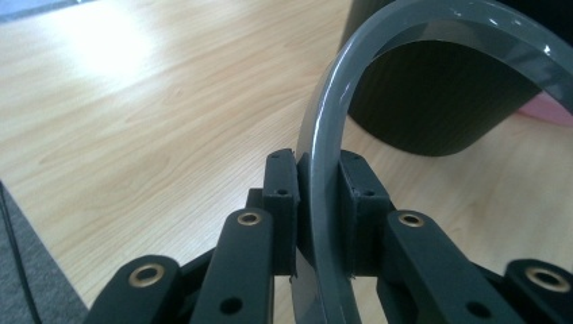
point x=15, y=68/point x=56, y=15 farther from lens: Point x=56, y=15.
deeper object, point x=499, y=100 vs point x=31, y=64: Point x=31, y=64.
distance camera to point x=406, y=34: 13 cm.
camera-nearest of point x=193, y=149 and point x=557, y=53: Point x=557, y=53.
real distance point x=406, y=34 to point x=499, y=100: 18 cm.
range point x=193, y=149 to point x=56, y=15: 26 cm.
